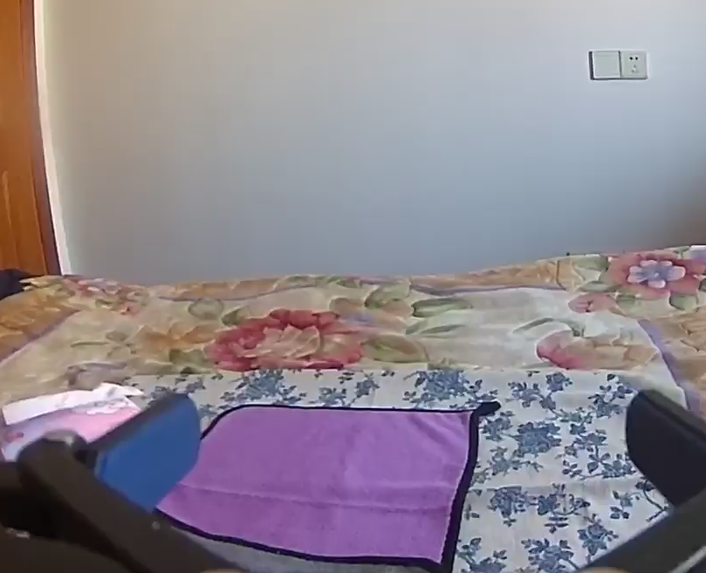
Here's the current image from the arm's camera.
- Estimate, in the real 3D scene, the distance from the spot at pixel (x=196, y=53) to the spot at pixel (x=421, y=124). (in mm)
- 771 mm.
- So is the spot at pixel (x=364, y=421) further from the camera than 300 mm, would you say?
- Yes.
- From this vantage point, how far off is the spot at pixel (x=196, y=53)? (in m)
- 1.97 m.
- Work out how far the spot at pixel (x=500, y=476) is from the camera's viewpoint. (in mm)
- 552 mm.
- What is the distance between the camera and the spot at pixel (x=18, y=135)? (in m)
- 1.99 m.
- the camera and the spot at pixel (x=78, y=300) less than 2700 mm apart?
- Yes.
